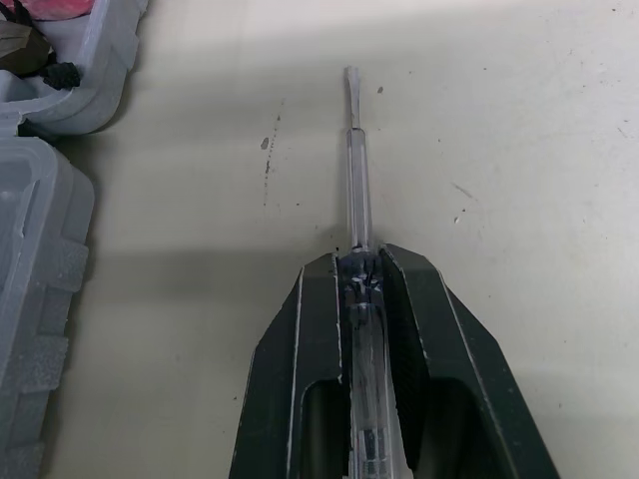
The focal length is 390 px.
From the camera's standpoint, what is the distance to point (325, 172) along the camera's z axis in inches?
4.87

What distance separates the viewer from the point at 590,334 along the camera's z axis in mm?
97

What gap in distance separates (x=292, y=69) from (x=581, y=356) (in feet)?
0.407

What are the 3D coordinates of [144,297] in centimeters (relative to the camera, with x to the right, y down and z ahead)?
(-5.2, 1.7, 11.7)

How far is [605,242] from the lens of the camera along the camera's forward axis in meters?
0.103

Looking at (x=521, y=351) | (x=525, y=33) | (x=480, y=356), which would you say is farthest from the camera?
(x=525, y=33)

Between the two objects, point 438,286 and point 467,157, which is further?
point 467,157

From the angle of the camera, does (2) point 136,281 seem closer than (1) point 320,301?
No

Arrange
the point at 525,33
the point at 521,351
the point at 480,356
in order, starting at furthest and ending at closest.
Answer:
the point at 525,33
the point at 521,351
the point at 480,356

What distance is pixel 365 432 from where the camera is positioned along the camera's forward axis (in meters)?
0.088

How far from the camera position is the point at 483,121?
12.2 cm

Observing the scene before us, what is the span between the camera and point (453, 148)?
0.395 feet

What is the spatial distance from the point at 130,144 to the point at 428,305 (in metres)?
0.117

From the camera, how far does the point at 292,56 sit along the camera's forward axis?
140 millimetres

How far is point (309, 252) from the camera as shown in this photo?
115mm

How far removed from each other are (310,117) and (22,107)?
0.306 ft

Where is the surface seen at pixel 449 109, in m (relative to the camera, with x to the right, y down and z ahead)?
(0.042, -0.042, 0.125)

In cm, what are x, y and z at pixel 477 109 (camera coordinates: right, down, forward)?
(5.1, -4.2, 12.4)

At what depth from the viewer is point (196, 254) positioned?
119mm

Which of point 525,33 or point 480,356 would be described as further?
point 525,33

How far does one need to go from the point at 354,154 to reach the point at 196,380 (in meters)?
0.078

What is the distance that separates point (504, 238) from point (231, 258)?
7.9 cm

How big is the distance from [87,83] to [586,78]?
0.158m
